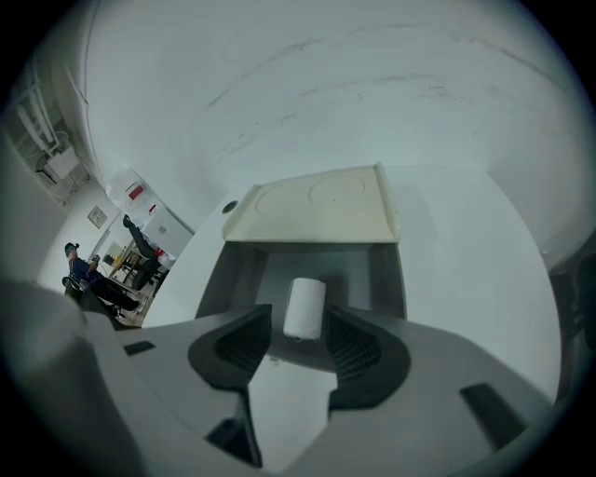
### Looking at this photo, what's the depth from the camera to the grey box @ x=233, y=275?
21.9cm

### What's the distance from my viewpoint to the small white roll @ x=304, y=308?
13.5cm

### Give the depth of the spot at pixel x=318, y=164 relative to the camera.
35.5cm

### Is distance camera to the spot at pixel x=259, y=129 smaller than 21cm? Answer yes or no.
no

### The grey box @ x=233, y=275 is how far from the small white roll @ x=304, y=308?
14.4cm

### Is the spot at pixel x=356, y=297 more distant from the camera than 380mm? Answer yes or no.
no

